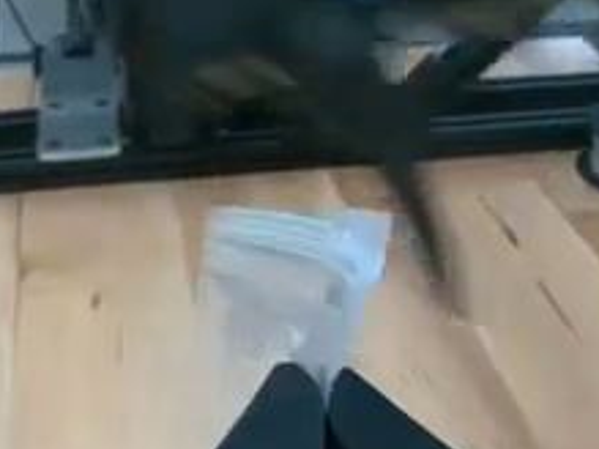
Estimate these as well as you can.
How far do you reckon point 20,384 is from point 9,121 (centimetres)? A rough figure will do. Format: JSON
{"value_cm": 23}

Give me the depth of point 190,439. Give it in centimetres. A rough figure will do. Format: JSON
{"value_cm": 38}

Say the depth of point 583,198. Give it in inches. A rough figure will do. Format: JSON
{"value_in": 22}

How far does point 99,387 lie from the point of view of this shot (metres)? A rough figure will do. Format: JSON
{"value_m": 0.40}

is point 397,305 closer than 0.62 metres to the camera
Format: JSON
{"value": true}

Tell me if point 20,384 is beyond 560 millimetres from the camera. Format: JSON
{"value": false}

